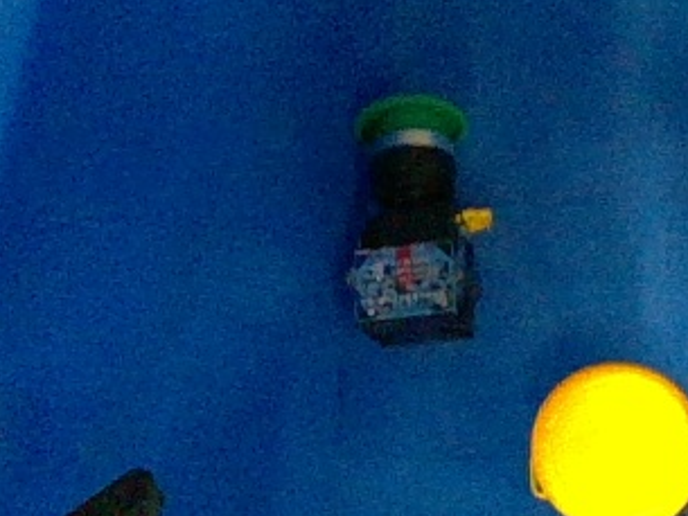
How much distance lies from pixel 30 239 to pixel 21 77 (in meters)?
0.03

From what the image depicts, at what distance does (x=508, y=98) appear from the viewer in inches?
13.23

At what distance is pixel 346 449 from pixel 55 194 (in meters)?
0.16

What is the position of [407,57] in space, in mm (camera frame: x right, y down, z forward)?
(25, -78, 357)

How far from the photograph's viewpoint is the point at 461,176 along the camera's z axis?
0.33m

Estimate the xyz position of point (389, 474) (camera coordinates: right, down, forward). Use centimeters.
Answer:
(1.5, 7.1, 29.1)

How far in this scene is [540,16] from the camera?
1.139 feet

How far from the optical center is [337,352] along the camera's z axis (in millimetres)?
296

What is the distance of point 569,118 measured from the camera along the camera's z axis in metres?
0.33

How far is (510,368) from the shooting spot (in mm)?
293

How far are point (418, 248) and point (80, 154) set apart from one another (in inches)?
5.19

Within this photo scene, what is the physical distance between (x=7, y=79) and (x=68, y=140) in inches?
0.63

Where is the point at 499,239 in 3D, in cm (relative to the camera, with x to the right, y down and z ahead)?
(5.5, -0.6, 31.3)

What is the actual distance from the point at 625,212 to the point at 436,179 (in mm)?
67

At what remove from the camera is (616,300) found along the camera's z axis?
29.1 centimetres

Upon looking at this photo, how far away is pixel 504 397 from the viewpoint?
11.42 inches

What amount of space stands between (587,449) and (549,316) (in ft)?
0.33

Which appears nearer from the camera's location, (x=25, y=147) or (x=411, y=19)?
(x=25, y=147)

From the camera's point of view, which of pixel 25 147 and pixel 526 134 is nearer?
pixel 25 147

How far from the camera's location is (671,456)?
0.20m
